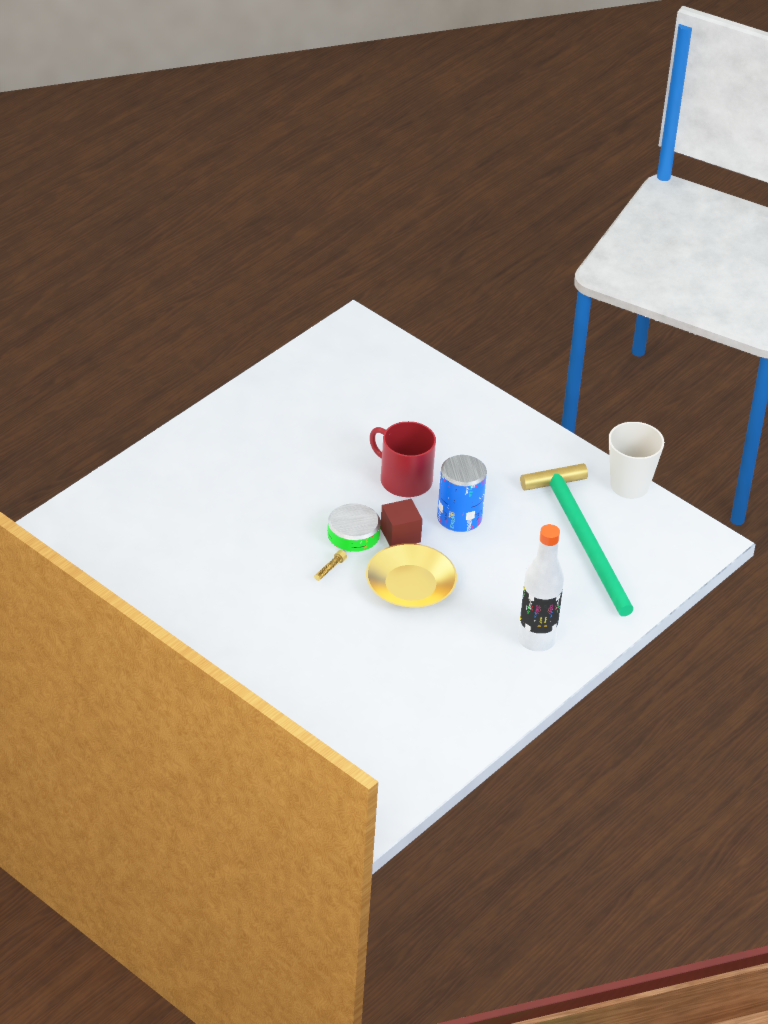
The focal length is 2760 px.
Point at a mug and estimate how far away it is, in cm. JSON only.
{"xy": [406, 457], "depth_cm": 446.7}
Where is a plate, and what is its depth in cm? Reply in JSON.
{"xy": [411, 575], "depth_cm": 438.8}
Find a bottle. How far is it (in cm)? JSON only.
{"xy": [542, 594], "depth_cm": 419.9}
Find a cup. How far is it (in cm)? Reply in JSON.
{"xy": [633, 458], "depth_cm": 447.1}
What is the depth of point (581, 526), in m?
4.46
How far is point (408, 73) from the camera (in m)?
6.58
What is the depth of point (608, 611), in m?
4.36
